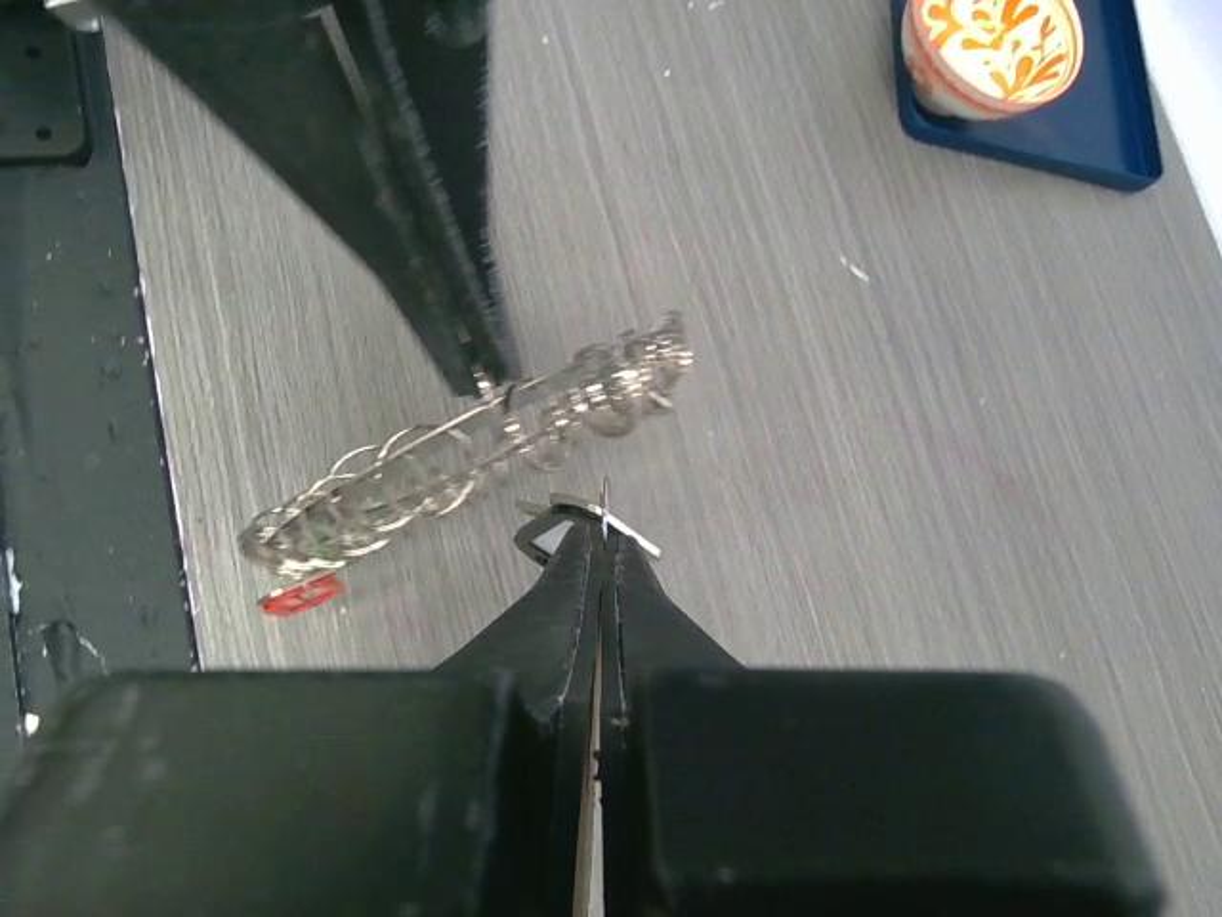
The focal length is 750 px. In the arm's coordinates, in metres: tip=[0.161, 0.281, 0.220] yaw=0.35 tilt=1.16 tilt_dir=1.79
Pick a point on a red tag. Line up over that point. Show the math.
Red tag: pixel (287, 602)
Where the gripper would land: (474, 609)
Offset right in the image ~ -0.078 m
Offset up in the image ~ 0.001 m
Image right, in the arm's axes = (cos(yaw), sin(yaw)) = (cos(0.35), sin(0.35)) = (0.939, 0.343)
Image up, in the arm's axes = (-sin(yaw), cos(yaw)) = (-0.343, 0.939)
Move = offset right * image right + offset up * image up = -0.078 * (0.939, 0.343) + 0.001 * (-0.343, 0.939) = (-0.074, -0.026) m
New position = tip + move = (0.161, 0.281) + (-0.074, -0.026) = (0.087, 0.255) m
Length of the move = sqrt((-0.074)**2 + (-0.026)**2) = 0.078 m
Already lined up (within 0.02 m)? 0.078 >= 0.02, so no
